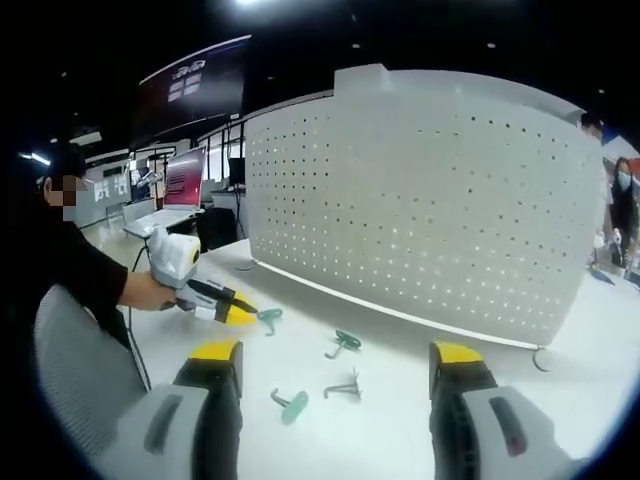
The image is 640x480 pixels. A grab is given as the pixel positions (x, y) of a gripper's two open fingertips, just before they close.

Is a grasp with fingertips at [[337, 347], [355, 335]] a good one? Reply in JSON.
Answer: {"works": true}

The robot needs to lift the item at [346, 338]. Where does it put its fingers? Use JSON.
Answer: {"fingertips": [[341, 352], [354, 332]]}

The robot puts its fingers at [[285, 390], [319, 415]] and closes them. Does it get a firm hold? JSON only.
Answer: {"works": true}

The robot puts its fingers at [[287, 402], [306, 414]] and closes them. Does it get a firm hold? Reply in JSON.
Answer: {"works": true}

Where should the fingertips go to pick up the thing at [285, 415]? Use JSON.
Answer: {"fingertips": [[285, 400], [308, 415]]}

